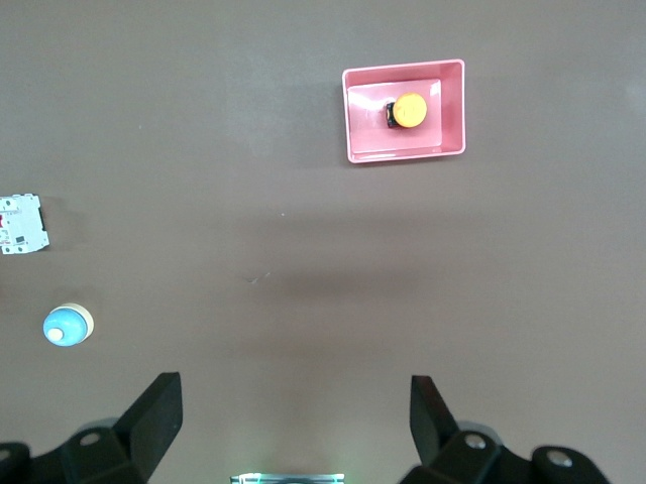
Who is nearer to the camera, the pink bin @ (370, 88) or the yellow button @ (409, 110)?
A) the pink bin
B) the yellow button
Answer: B) the yellow button
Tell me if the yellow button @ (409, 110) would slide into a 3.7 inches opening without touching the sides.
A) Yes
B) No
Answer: A) Yes
